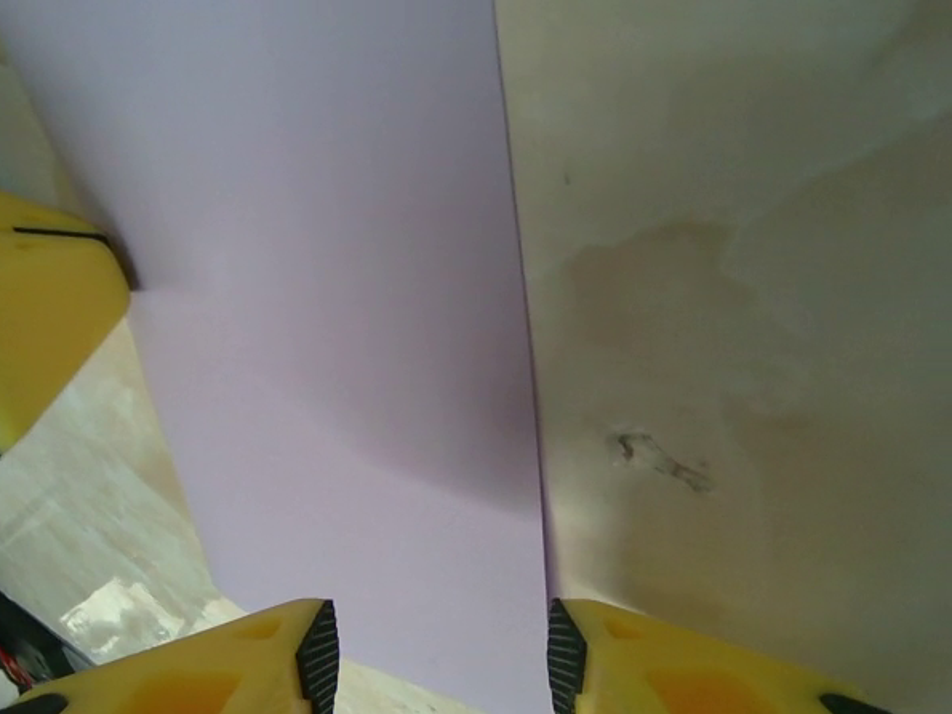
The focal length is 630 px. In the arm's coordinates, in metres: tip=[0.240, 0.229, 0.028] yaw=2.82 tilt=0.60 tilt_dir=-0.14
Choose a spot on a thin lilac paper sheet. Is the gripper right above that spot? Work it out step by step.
Thin lilac paper sheet: at (296, 164)
Spot straight below the gripper: (506, 551)
Gap right in the image ≈ -0.038 m
Gap up in the image ≈ 0.059 m
Image right, in the arm's axes = (cos(yaw), sin(yaw)) = (cos(2.82), sin(2.82)) = (-0.949, 0.316)
Image up, in the arm's axes = (-sin(yaw), cos(yaw)) = (-0.316, -0.949)
Move = gap right * image right + gap up * image up = -0.038 * (-0.949, 0.316) + 0.059 * (-0.316, -0.949) = (0.017, -0.068) m
New position = tip + move = (0.240, 0.229) + (0.017, -0.068) = (0.257, 0.161) m
Distance to move = sqrt(0.017^2 + (-0.068)^2) = 0.070 m
Lined up (within 0.02 m)? 0.070 >= 0.02, so no
